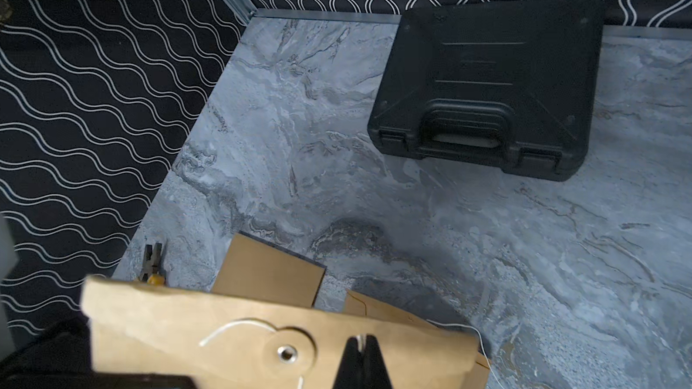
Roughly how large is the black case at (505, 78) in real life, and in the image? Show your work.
Real span: about 23.2 cm
Edge pixels: (387, 62), (594, 91)
Span in the image = sqrt((594 - 387)^2 + (91 - 62)^2) = 209 px
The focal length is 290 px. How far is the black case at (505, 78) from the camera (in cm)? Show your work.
Depth = focal length * real span / span in the image = 290 * 23.2 / 209 = 32.2 cm
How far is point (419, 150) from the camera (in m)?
0.36
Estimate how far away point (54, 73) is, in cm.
46.0
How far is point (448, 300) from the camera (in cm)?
33.3
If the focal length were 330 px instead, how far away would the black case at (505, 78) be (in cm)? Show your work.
Depth = focal length * real span / span in the image = 330 * 23.2 / 209 = 36.6 cm
